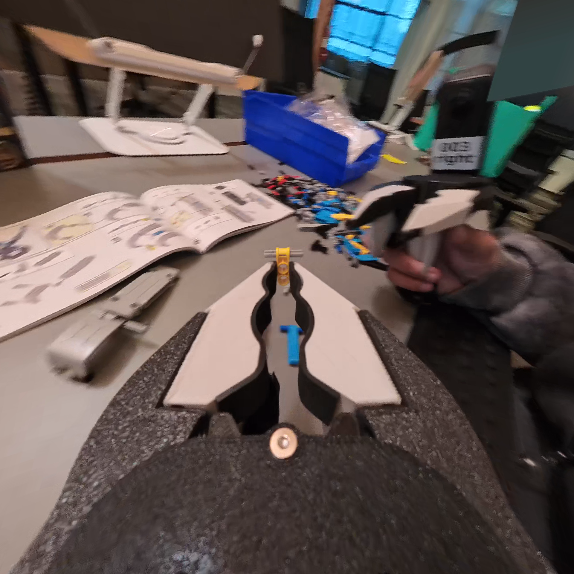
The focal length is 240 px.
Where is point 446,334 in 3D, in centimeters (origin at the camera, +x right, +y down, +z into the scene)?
(16.9, 5.0, 25.6)

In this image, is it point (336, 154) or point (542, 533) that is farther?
point (336, 154)

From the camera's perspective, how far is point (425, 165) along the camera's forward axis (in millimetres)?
984

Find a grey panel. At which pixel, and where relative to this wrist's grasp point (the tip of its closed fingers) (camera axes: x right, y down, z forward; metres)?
(108, 323), offset (-0.127, 0.040, 0.019)

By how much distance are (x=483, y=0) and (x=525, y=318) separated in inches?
290.16

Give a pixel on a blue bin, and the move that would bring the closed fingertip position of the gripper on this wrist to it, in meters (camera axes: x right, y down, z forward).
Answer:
(310, 140), offset (0.049, -0.286, 0.340)

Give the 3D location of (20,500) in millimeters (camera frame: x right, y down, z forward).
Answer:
(-132, 106, 119)

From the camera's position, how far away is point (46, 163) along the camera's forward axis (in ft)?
1.065

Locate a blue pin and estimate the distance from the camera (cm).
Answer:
[292, 344], 21.4 cm

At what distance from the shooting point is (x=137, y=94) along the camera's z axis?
211.7cm

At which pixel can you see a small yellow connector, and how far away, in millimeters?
[282,253], 140 millimeters

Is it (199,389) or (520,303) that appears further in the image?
(520,303)

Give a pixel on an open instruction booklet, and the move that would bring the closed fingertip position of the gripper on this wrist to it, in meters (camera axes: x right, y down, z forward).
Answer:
[124,223], offset (-0.168, -0.051, 0.097)

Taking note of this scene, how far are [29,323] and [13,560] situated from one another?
134 mm

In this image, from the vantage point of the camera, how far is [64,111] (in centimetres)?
206.3

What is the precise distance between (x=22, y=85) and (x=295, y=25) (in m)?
2.693

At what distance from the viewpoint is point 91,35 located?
0.951 ft

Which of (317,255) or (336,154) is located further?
(336,154)

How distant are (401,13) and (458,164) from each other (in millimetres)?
7168

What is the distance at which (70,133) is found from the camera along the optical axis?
1.320 ft

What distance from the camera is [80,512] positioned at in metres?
0.045

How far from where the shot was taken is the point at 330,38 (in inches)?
196.11
